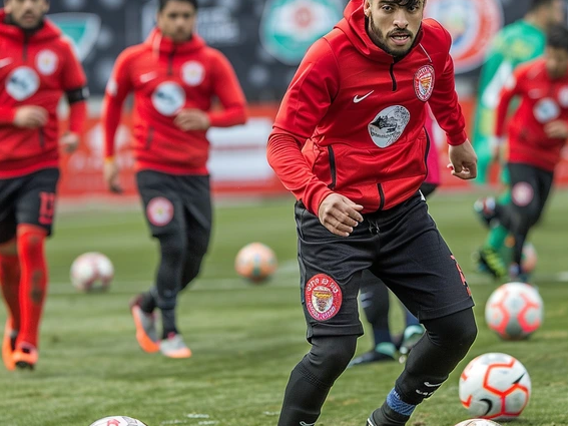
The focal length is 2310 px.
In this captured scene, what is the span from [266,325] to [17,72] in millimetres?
4087

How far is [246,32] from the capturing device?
47830 mm

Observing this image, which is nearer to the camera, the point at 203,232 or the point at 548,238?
the point at 203,232

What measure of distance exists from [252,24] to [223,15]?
0.65 m

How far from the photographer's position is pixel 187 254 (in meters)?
16.5

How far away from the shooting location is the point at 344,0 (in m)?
46.1

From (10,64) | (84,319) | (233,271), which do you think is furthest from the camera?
(233,271)

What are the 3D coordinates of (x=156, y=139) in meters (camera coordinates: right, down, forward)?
(-0.90, -0.51, 16.28)

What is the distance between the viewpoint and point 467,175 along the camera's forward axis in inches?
416

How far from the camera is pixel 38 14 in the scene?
15.4 metres

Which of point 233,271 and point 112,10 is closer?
point 233,271

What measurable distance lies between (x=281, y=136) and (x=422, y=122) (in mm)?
882

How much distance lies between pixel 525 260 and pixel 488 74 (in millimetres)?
3054

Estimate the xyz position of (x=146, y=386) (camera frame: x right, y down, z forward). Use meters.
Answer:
(-0.82, 1.03, 13.80)

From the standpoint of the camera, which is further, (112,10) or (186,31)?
(112,10)

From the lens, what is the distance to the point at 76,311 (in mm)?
21374

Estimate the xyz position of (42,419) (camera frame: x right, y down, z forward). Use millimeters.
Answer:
(-1259, 1077, 12063)

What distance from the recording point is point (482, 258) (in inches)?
898

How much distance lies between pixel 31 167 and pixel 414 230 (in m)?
6.13

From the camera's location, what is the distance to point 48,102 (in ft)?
51.8

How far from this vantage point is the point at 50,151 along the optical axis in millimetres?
15573

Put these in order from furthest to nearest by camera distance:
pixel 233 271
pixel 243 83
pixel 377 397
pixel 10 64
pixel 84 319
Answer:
pixel 243 83, pixel 233 271, pixel 84 319, pixel 10 64, pixel 377 397

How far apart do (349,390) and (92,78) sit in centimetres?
3736
